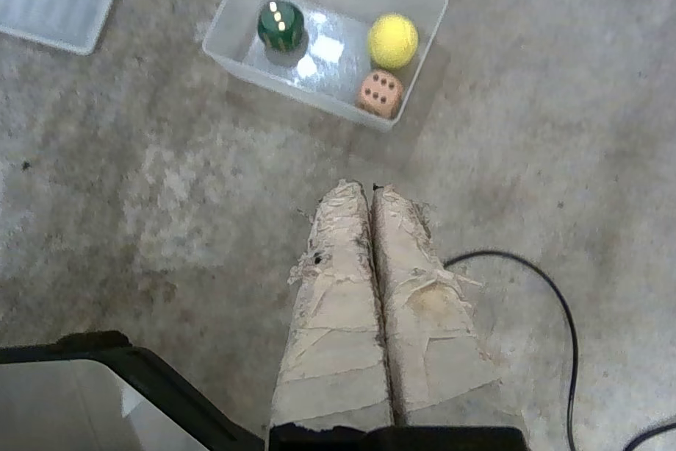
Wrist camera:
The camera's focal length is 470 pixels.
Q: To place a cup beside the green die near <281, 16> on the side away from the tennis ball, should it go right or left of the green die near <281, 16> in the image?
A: Left
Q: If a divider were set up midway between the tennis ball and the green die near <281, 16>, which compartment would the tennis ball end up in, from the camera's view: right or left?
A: Right
